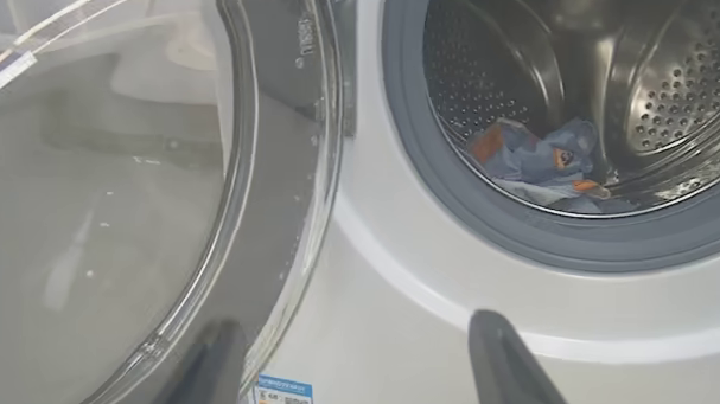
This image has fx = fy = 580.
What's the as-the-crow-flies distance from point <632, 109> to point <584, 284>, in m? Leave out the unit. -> 0.372
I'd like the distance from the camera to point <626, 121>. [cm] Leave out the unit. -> 75.5
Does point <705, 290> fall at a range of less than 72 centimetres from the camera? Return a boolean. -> true
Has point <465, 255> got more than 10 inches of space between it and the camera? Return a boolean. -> true
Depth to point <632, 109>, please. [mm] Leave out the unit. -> 751
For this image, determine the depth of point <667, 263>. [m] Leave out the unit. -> 0.451
